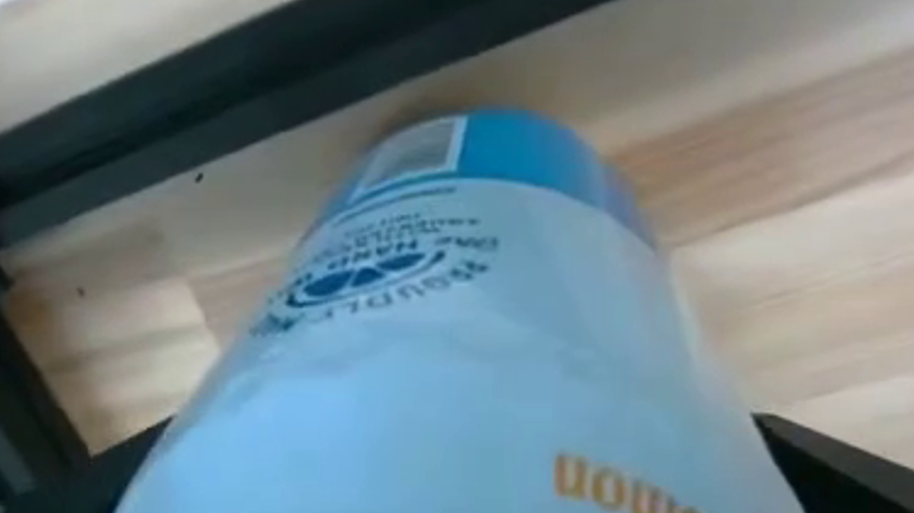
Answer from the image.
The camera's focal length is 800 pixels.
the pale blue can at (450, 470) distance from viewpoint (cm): 5.4
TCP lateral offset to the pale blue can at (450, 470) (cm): left by 0.7
